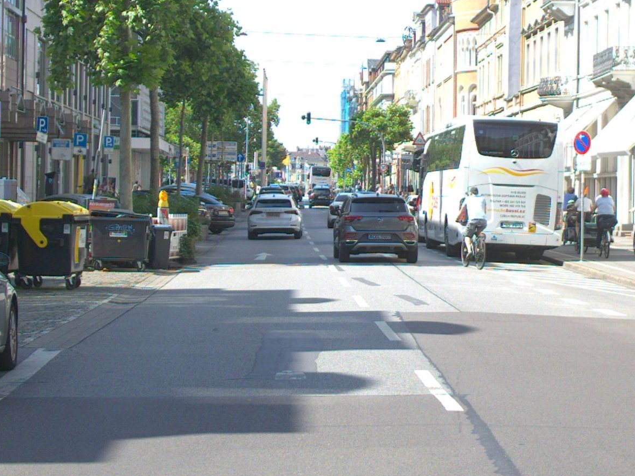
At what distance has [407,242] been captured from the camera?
40.9 meters

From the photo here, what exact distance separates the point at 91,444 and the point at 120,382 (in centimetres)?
379

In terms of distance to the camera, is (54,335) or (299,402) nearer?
(299,402)

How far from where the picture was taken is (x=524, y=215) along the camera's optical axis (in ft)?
146

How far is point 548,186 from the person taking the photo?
44549mm

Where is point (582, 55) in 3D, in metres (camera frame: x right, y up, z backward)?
(11.41, 7.82, -79.62)

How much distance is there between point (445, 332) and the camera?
2084 cm

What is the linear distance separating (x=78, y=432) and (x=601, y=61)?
213ft

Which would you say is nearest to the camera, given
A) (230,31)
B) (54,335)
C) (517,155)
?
(54,335)

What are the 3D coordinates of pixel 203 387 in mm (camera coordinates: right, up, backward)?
(-929, -1212, -15138)

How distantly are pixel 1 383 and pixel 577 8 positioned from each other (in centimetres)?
6405

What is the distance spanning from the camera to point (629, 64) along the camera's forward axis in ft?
204

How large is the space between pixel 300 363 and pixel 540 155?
28.2 meters

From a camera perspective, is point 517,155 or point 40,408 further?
point 517,155

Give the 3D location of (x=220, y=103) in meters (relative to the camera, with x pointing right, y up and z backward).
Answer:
(-3.74, 5.16, -71.77)

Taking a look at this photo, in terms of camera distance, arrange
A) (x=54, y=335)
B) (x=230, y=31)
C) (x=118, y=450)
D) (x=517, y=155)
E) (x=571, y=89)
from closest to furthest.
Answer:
(x=118, y=450) < (x=54, y=335) < (x=230, y=31) < (x=517, y=155) < (x=571, y=89)

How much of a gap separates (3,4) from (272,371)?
2112 inches

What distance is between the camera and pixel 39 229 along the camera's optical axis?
1204 inches

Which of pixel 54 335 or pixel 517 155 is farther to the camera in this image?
pixel 517 155

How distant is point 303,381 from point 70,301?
40.8 ft

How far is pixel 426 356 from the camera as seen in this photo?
1787cm

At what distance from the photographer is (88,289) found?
30647mm

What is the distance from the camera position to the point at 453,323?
2253cm
